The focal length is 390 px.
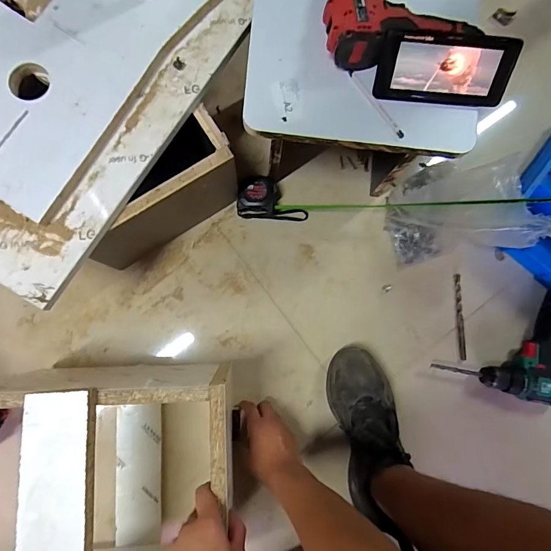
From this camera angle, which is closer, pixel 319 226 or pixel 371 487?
pixel 371 487

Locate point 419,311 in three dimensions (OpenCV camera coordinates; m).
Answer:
(0.261, 0.066, 0.703)

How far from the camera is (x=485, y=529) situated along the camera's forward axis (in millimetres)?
335

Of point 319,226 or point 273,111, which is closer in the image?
point 273,111

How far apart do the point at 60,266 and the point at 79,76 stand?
0.24m

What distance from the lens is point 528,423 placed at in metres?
0.72

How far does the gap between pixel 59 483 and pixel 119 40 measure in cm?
53.2

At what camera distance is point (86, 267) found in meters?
0.68

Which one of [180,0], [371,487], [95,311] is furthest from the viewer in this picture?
[95,311]

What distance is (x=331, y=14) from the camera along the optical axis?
46.2cm

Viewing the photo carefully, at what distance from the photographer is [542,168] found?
2.207 ft

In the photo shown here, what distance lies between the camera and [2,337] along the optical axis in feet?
2.14

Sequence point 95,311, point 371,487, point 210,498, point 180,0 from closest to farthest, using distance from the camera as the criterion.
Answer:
point 210,498 < point 180,0 < point 371,487 < point 95,311

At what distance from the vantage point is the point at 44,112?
474 mm

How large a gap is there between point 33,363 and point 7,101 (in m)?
0.41

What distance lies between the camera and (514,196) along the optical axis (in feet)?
2.09

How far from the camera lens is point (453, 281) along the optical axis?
71.2 centimetres

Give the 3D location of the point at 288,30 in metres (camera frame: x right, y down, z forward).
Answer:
(0.017, -0.317, 0.500)

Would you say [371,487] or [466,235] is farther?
[466,235]

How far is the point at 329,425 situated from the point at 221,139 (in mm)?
497

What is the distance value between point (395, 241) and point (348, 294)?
13.1 cm

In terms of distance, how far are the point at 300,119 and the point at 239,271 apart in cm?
30.1

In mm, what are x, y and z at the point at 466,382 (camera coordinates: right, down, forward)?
(336, 188, 680)
